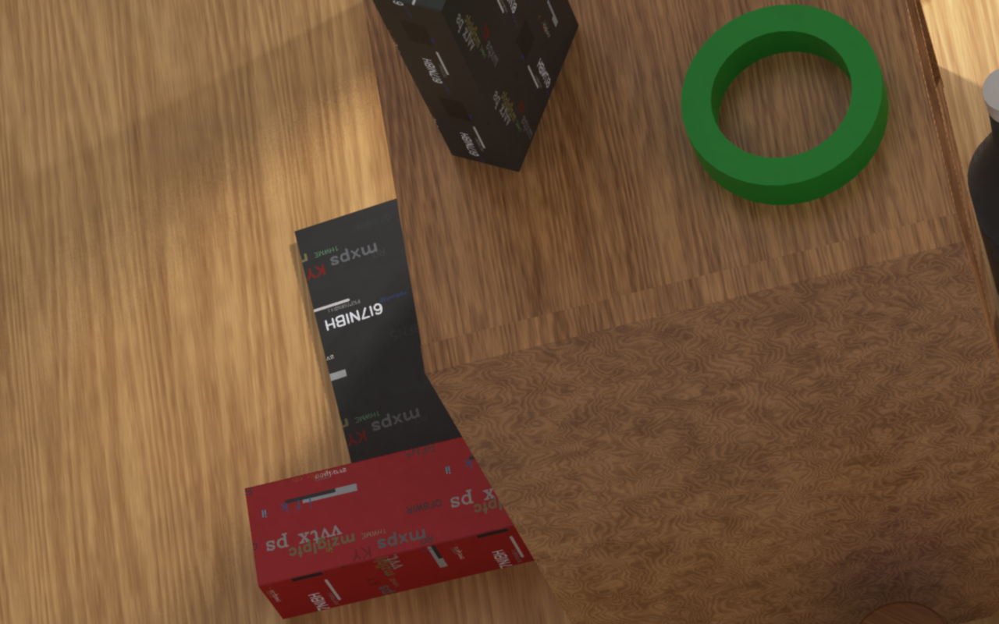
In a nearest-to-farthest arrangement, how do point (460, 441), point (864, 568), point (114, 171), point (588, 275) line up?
point (588, 275)
point (864, 568)
point (460, 441)
point (114, 171)

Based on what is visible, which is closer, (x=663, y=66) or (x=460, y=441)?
(x=663, y=66)

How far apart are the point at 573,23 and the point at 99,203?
0.730m

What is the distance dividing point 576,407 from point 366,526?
451 millimetres

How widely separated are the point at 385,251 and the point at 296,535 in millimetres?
235

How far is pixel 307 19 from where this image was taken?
9.898 ft

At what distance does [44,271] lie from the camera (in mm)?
2978

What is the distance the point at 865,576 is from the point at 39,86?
2.500ft

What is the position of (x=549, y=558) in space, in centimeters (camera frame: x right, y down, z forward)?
(2.9, 14.6, 252.7)

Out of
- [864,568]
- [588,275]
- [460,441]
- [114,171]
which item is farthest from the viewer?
[114,171]

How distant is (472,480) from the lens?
2770mm

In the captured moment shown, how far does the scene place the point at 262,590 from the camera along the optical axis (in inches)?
109.44

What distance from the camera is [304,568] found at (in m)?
2.770

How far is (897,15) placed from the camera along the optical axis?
2.309 meters

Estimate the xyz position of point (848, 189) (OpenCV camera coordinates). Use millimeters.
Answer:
(185, -65, 2272)

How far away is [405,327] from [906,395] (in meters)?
0.565

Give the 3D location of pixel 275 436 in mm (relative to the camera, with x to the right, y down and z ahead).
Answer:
(-151, 84, 2885)

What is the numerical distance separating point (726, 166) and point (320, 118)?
0.757m

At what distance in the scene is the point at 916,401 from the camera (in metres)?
2.412

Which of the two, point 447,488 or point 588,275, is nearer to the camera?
point 588,275

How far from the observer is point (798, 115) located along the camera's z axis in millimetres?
2297

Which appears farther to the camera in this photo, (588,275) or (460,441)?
(460,441)

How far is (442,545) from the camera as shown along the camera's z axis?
2.760 meters
